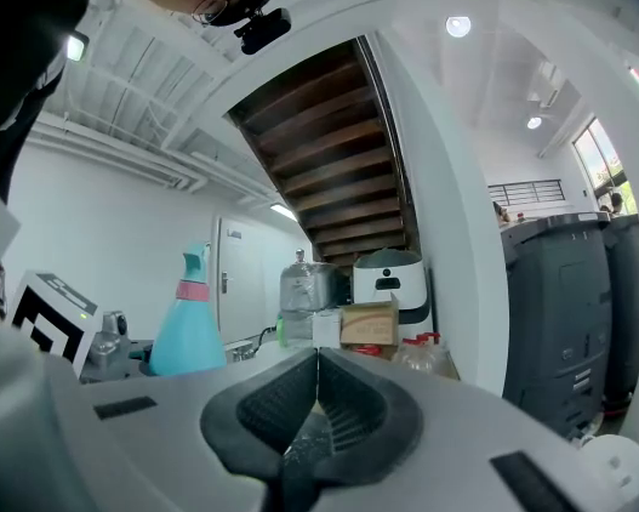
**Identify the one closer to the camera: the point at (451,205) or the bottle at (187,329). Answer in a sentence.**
In the depth comparison of the point at (451,205) and the bottle at (187,329), the closer one is the bottle at (187,329).

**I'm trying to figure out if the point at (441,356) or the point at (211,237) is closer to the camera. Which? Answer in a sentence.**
For the point at (441,356) versus the point at (211,237), closer to the camera is the point at (441,356).

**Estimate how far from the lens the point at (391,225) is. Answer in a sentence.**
The distance from the camera to the point at (391,225) is 2.06 metres.

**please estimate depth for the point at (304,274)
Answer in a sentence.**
Measured from the camera, the point at (304,274) is 1.60 metres away.

